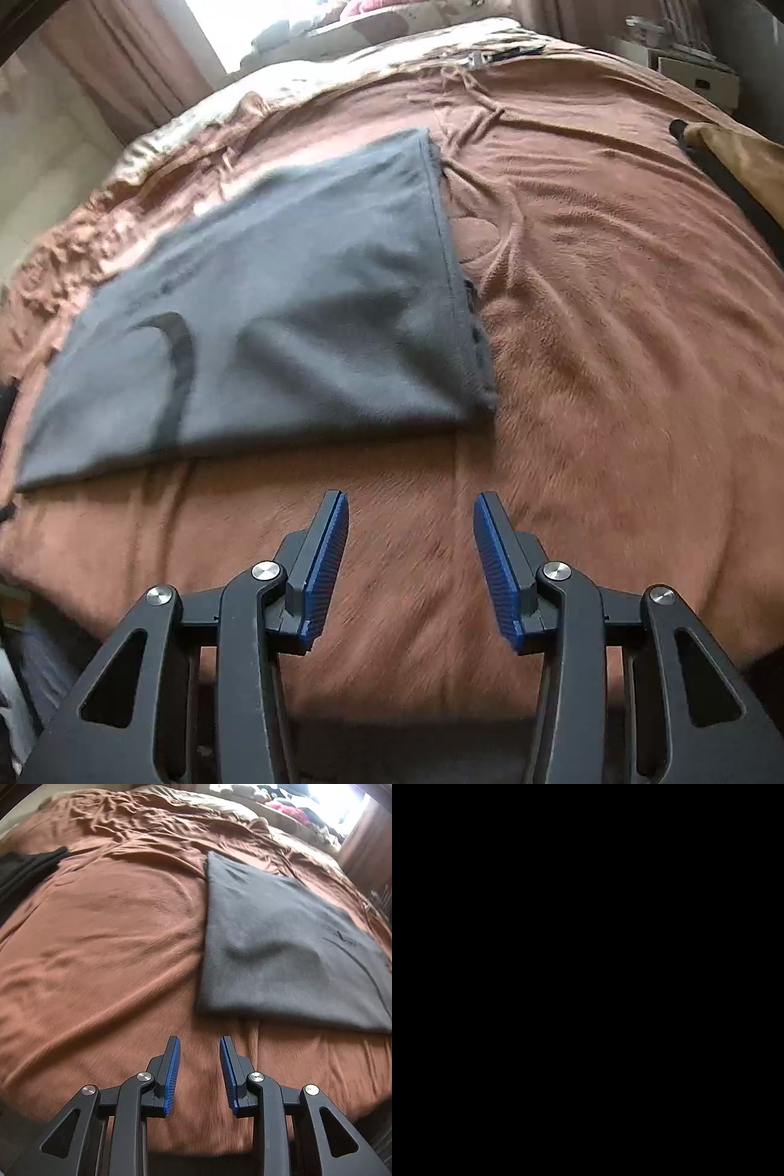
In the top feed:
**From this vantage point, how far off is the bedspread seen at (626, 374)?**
12.8 cm

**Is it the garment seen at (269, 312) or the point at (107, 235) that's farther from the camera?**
the point at (107, 235)

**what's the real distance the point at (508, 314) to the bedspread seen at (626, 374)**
5.5 cm

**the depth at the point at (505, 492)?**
12.3 cm

